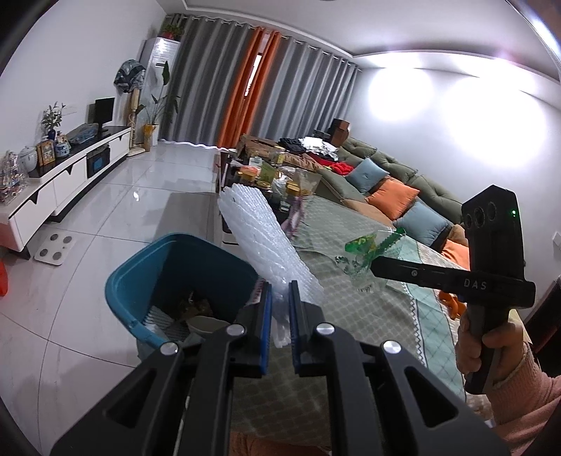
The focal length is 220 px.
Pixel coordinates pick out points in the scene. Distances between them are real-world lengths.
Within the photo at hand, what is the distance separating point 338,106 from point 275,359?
13.210 feet

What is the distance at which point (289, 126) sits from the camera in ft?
10.990

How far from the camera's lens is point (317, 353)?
0.229 feet

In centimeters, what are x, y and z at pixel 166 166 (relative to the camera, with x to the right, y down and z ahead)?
(-133.5, -77.5, 216.5)

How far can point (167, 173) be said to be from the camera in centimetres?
202.9

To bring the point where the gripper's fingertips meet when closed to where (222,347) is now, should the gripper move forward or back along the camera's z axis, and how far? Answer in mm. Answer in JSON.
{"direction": "back", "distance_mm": 63}

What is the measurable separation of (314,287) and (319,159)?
2722 mm

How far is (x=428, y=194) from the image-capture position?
5.308 feet

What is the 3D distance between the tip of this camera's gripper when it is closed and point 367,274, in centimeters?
10.4

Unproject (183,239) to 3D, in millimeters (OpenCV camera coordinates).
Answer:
(-169, 11, 343)

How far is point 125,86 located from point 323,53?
3077mm

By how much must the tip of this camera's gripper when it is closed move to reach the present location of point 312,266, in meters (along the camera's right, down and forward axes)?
(0.040, 0.008, 0.144)

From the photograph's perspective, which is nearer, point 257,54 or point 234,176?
point 234,176

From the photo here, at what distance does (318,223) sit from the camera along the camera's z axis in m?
0.392

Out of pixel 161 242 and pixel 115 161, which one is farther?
pixel 115 161

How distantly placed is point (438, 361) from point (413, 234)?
1.545 metres

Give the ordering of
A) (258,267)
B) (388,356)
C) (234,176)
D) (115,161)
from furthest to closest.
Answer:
1. (115,161)
2. (234,176)
3. (258,267)
4. (388,356)

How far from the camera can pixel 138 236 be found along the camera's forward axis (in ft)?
3.827

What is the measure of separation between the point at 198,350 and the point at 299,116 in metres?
3.807

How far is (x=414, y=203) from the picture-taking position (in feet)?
5.484

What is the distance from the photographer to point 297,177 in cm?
120.4

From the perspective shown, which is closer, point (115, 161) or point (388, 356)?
point (388, 356)

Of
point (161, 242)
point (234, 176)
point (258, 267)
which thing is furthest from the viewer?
point (234, 176)

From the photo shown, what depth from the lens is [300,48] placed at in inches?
100.12

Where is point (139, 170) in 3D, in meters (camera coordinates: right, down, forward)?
(-1.543, -0.677, 1.890)

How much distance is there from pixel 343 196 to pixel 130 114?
2.801 m

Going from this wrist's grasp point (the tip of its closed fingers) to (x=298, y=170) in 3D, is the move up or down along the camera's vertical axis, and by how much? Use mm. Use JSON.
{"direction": "up", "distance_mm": 388}
